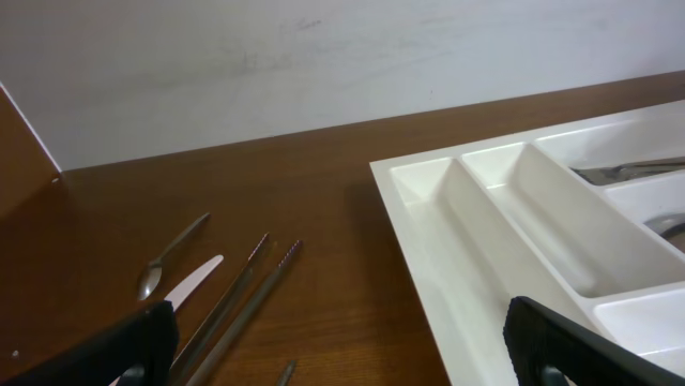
Tell me how far the end effector's fingertips are from the metal utensil at x=151, y=275. A rough figure will do. Tell me briefly.
=> That's about 335 millimeters.
How far away is the tray at x=512, y=231 from the hand's fingertips? A rough figure will do. Tell me briefly.
=> Around 234 millimeters, I'd say.
